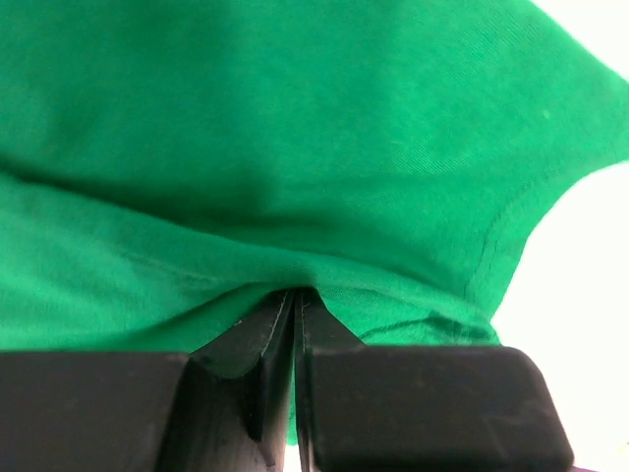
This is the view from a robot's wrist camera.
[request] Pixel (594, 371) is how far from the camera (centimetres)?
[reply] 26.8 centimetres.
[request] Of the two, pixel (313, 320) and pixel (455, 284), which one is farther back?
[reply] Pixel (455, 284).
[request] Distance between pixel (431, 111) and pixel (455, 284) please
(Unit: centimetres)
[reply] 7.3 centimetres.
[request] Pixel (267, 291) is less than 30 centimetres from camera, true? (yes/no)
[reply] Yes.
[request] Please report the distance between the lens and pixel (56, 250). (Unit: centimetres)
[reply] 13.0 centimetres.
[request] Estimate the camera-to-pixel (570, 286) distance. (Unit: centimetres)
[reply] 20.0 centimetres.
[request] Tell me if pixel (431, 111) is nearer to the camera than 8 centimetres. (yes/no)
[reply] No.
